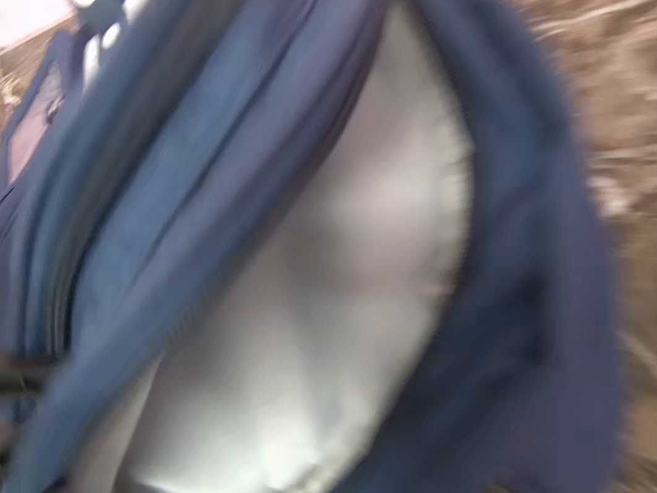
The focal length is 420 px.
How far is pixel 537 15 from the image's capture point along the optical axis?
24.8cm

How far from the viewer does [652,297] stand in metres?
0.191

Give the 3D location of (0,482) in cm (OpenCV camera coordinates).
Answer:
(-10.1, 6.8, 11.7)

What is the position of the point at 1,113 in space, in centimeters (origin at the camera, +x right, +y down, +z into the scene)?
(-42.7, -16.3, 48.9)

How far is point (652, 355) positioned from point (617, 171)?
3.03 inches

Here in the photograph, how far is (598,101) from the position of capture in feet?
0.731

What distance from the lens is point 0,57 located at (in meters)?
0.547

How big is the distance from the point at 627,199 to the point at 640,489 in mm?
110

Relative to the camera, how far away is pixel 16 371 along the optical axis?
0.376 ft

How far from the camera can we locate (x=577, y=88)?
0.228 meters

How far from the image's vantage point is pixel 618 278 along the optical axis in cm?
19.8

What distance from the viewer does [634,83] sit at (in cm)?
21.9

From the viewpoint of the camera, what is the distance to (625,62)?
22.3 cm

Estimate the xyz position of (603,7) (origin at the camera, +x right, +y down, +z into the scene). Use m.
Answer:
(0.139, -0.116, 0.236)
